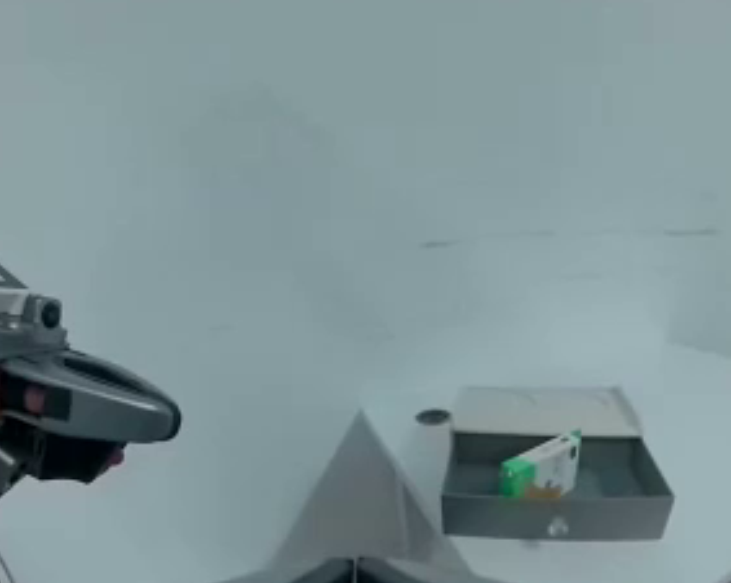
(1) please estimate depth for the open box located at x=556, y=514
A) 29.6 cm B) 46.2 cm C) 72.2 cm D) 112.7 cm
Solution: A
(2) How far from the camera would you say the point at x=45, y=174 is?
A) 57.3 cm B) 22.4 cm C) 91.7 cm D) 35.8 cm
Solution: A
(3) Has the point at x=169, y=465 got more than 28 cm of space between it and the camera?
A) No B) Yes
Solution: B
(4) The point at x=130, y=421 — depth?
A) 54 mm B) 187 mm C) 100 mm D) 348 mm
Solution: B
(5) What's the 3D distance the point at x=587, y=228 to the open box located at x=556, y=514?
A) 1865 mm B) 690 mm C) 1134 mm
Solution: B
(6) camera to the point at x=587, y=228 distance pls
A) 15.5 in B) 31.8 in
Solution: B
